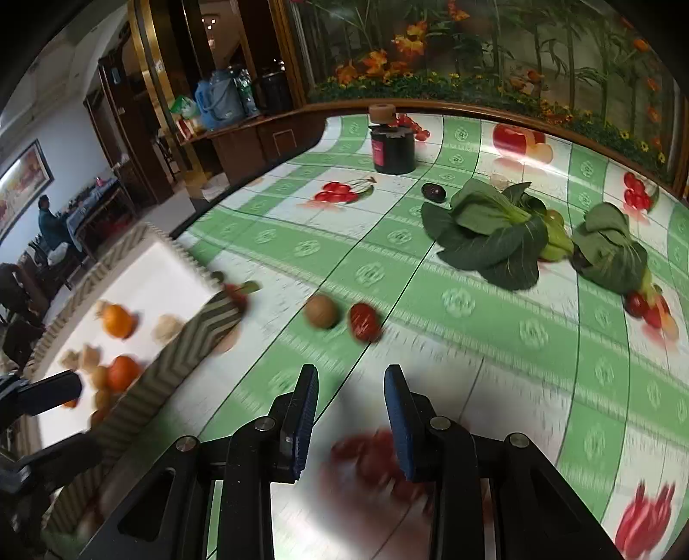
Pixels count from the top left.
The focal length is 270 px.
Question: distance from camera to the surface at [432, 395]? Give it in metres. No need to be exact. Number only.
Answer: 0.14

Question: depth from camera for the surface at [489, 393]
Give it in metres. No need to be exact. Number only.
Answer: 0.13

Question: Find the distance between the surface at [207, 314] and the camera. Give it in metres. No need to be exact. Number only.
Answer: 0.16

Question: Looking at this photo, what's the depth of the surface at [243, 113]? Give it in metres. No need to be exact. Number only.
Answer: 1.12

